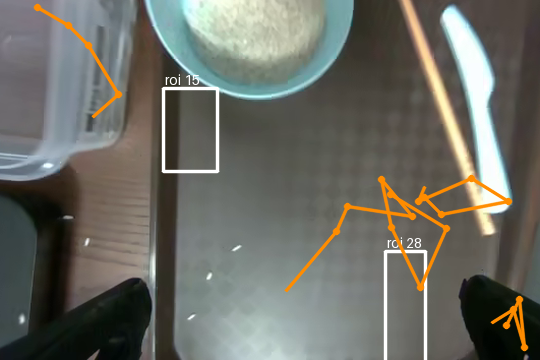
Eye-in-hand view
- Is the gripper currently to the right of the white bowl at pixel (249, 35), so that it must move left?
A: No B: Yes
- B
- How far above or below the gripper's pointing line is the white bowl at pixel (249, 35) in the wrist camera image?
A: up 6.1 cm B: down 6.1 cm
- A
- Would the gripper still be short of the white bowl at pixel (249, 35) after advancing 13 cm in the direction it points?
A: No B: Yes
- B
